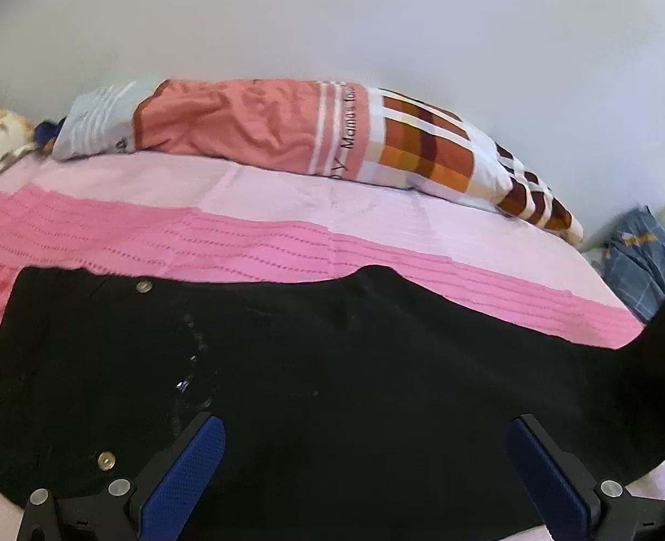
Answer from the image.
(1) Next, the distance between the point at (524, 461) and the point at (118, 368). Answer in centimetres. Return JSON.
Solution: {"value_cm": 19.6}
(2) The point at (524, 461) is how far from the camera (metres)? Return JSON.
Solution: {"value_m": 0.077}
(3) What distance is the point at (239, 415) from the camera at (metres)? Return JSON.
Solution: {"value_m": 0.170}
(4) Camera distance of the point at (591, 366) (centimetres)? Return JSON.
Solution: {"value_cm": 27.9}
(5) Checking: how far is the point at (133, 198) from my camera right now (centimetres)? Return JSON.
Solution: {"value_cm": 33.5}
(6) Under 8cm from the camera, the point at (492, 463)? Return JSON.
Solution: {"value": false}
